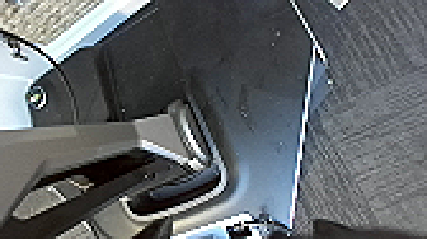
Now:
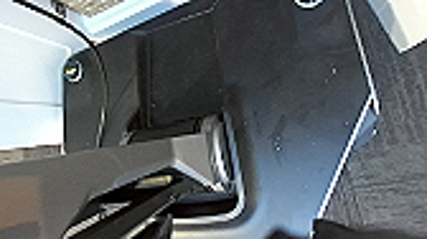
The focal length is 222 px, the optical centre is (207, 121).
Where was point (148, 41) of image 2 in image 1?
[105, 52]
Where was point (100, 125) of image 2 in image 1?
hidden
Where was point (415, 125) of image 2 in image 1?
[372, 73]
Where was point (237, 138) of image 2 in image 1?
[206, 117]
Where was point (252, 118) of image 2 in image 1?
[216, 95]
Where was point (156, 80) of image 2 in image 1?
[120, 85]
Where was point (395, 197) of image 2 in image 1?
[371, 142]
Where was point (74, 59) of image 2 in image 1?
[36, 86]
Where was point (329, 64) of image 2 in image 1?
[271, 29]
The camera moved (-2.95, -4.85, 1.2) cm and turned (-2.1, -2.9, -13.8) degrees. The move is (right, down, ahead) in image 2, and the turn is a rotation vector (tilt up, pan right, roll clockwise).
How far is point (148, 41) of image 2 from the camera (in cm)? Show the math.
In image 1: (105, 52)
Lens distortion: small
Without the rotation = (105, 52) rotated by (2.1, 2.9, 13.8) degrees = (137, 23)
Parallax in y = 23 - 41 = -18 px
Pixels from centre = 23 - 121 = -98 px
Depth = (focal length × move down - pixels from centre × move ahead) / parallax = (222 × (-4.85) - (-98) × 1.2) / (-18) = (-1076.7 - (-117.6)) / (-18) = -959.1 / (-18) = 53.3 cm
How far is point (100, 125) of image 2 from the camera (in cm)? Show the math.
In image 1: hidden, so can't triangulate
Depth ≈ 49.5 cm
